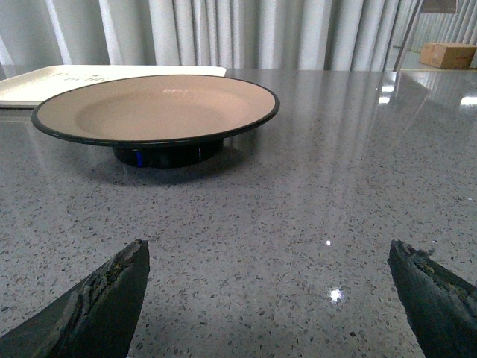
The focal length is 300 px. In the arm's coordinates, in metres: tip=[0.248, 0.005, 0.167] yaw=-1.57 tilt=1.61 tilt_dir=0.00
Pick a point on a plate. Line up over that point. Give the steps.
Plate: at (156, 108)
Where the gripper would land: (260, 351)
Offset right in the picture ~ -0.105 m
Offset up in the picture ~ 0.270 m
Picture right, in the arm's axes = (cos(yaw), sin(yaw)) = (cos(-1.57), sin(-1.57)) = (0.001, -1.000)
Picture up, in the arm's axes = (-sin(yaw), cos(yaw)) = (1.000, 0.001)
Move = offset right * picture right + offset up * picture up = -0.105 * (0.001, -1.000) + 0.270 * (1.000, 0.001) = (0.270, 0.105) m
New position = tip + move = (0.248, 0.005) + (0.270, 0.105) = (0.518, 0.110) m
Length of the move = sqrt(0.270**2 + 0.105**2) = 0.290 m
Lined up already (within 0.02 m)? 0.290 >= 0.02, so no
